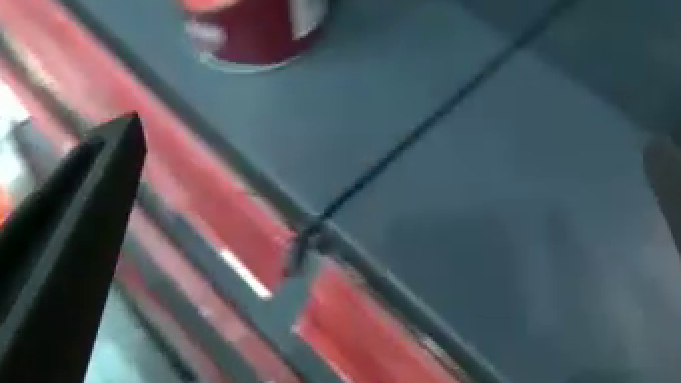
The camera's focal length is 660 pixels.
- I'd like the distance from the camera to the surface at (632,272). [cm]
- 23.9 cm
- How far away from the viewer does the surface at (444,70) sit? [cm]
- 28.6 cm
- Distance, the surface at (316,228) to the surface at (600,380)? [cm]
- 11.2 cm
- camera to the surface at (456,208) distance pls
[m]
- 0.253 m
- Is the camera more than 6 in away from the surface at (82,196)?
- no
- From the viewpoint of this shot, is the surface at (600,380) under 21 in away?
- yes
